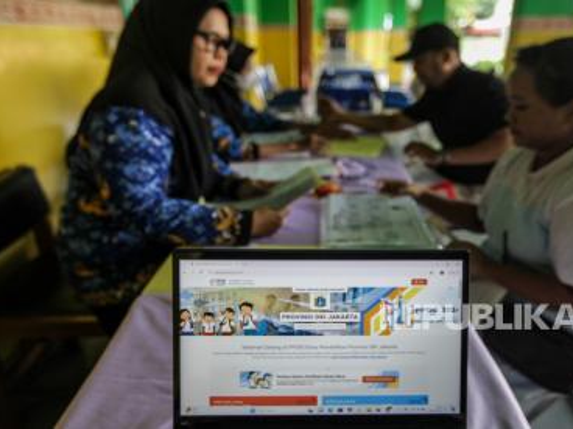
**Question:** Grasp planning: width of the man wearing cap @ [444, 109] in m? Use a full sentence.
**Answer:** Side to side, the width of the man wearing cap @ [444, 109] is about 0.50 m.

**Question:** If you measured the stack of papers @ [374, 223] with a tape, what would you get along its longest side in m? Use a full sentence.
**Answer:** The true length of the stack of papers @ [374, 223], not its pixel size, is 0.31 m.

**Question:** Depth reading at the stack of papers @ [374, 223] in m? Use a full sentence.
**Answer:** From the lens, the stack of papers @ [374, 223] is about 1.73 m away.

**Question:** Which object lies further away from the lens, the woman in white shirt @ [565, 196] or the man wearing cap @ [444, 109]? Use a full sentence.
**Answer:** In terms of distance to the camera, between the woman in white shirt @ [565, 196] and the man wearing cap @ [444, 109] the larger belongs to the man wearing cap.

